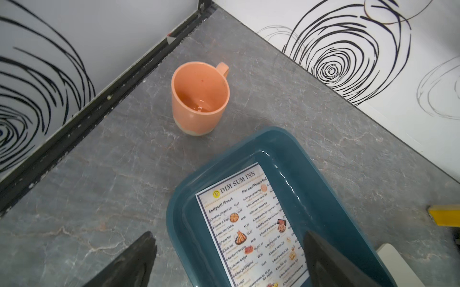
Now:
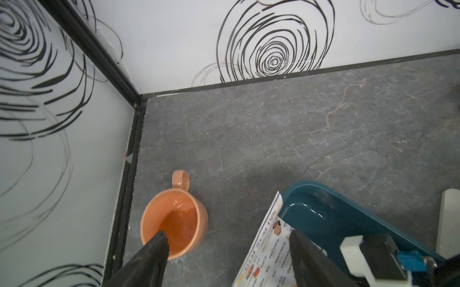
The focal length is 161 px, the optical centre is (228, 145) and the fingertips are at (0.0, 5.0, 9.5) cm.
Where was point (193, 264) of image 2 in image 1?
[182, 147]
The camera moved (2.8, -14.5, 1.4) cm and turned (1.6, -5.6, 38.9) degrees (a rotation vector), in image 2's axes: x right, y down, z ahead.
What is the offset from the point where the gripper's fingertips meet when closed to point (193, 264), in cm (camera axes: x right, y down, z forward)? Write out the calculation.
Same point in image 1: (182, 147)
Lens distortion: small, but non-square pixels can throw off triangulation
Depth ≈ 28.9 cm
Right of the camera ≈ -6.2 cm
Down from the camera ≈ 20.1 cm
Offset = (right, down, depth) - fingertips = (-6.2, 20.1, 28.9) - (0.0, 5.0, 9.5) = (-6.2, 15.1, 19.4) cm
Is that point where the fingertips would close? no
